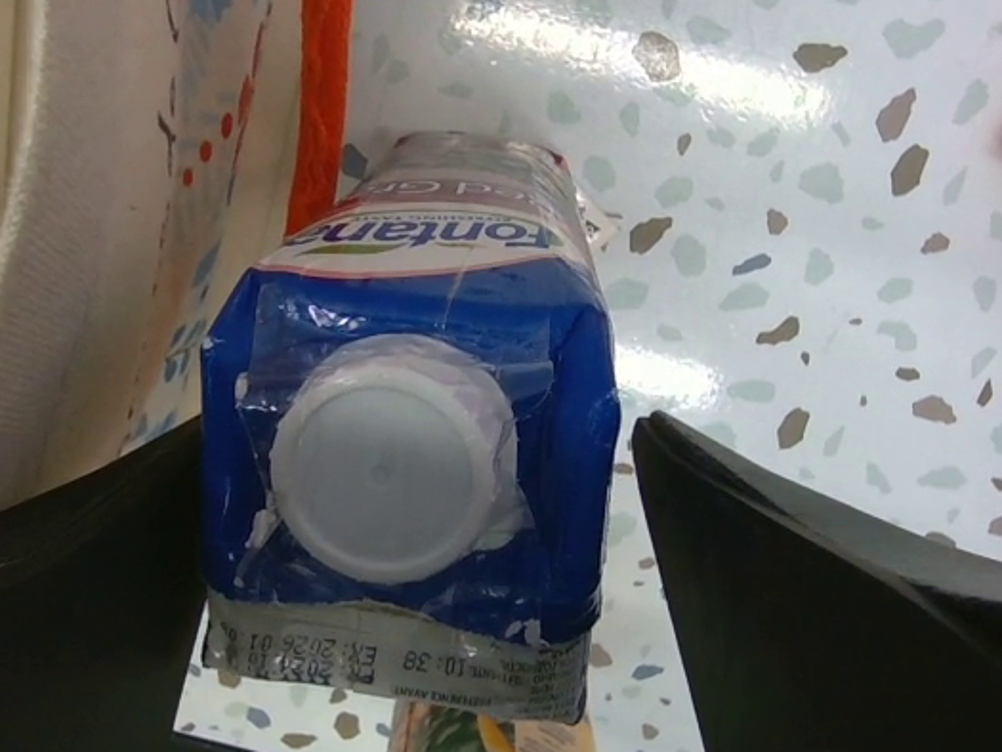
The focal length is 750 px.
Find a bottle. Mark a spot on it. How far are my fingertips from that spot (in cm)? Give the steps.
Where the fingertips would meet: at (431, 428), depth ≈ 14.9 cm
Bottle: at (413, 403), depth ≈ 9.3 cm
Forward = object depth − fingertip depth = 9.3 − 14.9 = -5.6 cm
Right of the fingertips ≈ -0.2 cm
Down from the fingertips ≈ -1.0 cm
Total distance = √(forward² + right² + down²) = √((-5.6)² + (-0.2)² + (-1.0)²) = 5.7 cm
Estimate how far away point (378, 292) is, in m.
0.106
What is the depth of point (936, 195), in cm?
30.5
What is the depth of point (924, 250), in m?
0.312
